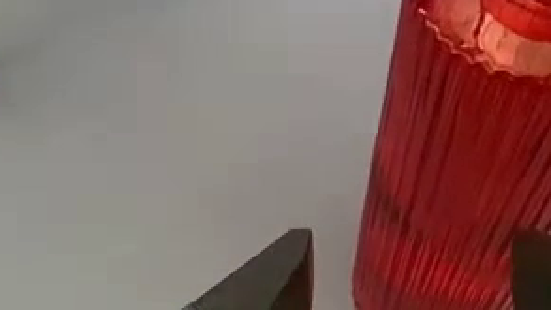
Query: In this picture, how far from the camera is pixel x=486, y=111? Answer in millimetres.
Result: About 98 millimetres.
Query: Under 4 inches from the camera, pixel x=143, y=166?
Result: No
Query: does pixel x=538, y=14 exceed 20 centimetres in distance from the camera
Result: No
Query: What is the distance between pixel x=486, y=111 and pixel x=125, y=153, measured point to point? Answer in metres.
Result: Straight line: 0.156 metres.
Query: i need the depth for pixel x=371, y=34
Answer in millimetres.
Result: Approximately 270 millimetres.
